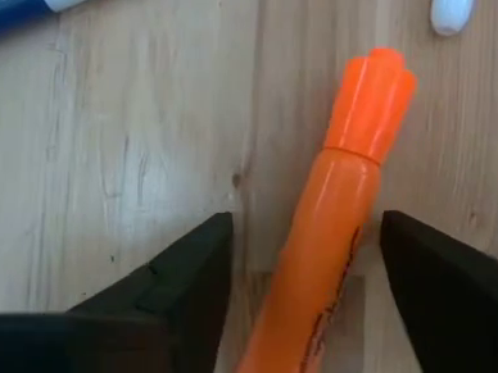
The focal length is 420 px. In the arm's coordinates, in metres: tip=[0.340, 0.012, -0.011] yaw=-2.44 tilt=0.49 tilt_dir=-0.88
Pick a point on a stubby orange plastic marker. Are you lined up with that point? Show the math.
Stubby orange plastic marker: at (327, 231)
Spot straight below the gripper: (312, 232)
Error right in the image ~ 0.001 m
Error up in the image ~ 0.000 m
Image right, in the arm's axes = (cos(yaw), sin(yaw)) = (cos(-2.44), sin(-2.44)) = (-0.764, -0.645)
Image up, in the arm's axes = (-sin(yaw), cos(yaw)) = (0.645, -0.764)
Move = error right * image right + error up * image up = 0.001 * (-0.764, -0.645) + 0.000 * (0.645, -0.764) = (-0.001, -0.001) m
Goal = tip + move = (0.340, 0.012) + (-0.001, -0.001) = (0.339, 0.011) m
Distance to move = sqrt((-0.001)**2 + (-0.001)**2) = 0.001 m
Lined up (within 0.02 m)? 0.001 < 0.02, so yes
